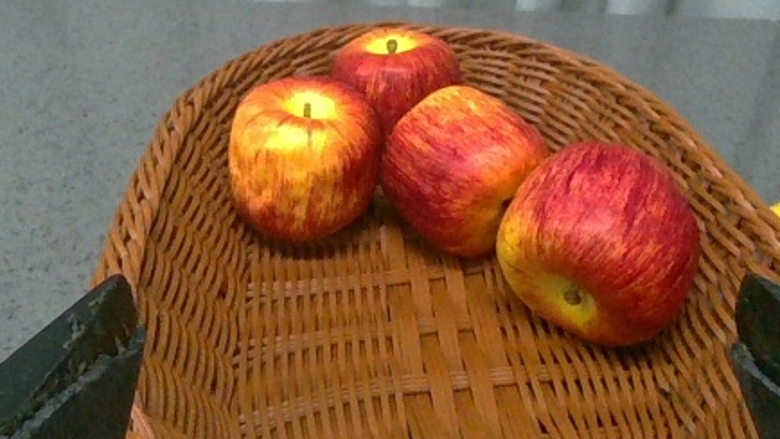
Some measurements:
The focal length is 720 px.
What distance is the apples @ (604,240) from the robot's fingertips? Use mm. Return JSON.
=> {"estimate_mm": 152}
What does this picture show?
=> A robot or hand-held gripper's dark jaws frame a woven basket holding four red and yellow apples on a grey surface.
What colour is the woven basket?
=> The basket is brown.
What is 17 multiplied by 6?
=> 17 multiplied by 6 is 102.
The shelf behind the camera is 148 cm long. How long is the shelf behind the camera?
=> 148 cm
